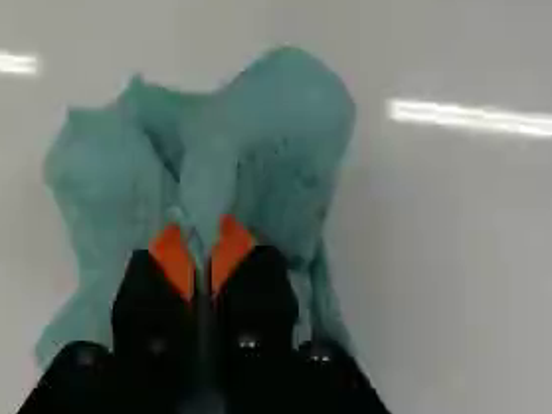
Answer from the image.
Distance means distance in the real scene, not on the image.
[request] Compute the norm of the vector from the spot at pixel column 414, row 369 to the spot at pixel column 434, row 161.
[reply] Straight line: 128 mm.
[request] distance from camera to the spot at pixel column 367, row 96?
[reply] The camera is 330 mm from the spot at pixel column 367, row 96.
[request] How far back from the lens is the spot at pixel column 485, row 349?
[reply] It's roughly 310 mm from the lens.
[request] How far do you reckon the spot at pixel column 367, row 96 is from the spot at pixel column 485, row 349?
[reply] Approximately 169 mm.
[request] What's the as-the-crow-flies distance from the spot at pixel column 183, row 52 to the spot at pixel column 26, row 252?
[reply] 170 mm or so.
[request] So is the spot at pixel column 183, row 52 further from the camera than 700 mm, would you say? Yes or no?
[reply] no
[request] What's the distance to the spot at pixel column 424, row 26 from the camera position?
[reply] It's about 344 mm away.
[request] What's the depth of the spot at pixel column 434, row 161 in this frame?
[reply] About 327 mm from the camera.
